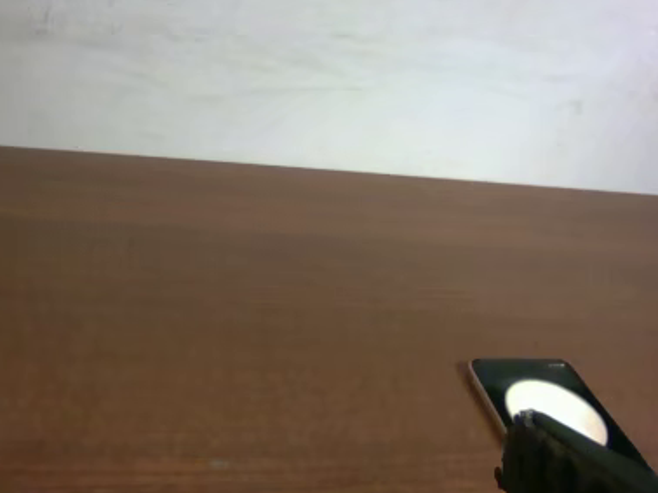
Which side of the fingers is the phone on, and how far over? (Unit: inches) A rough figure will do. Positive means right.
7
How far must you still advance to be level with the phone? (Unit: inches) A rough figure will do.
8
